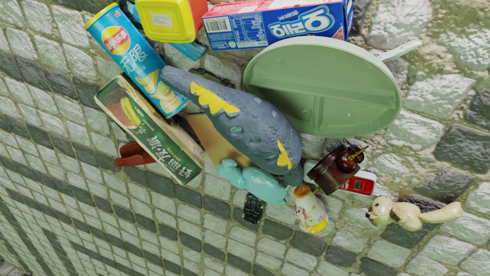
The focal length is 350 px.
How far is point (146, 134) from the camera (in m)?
0.670
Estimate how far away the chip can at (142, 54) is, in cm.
64.0
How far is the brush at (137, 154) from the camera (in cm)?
83.2
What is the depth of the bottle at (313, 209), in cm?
73.0
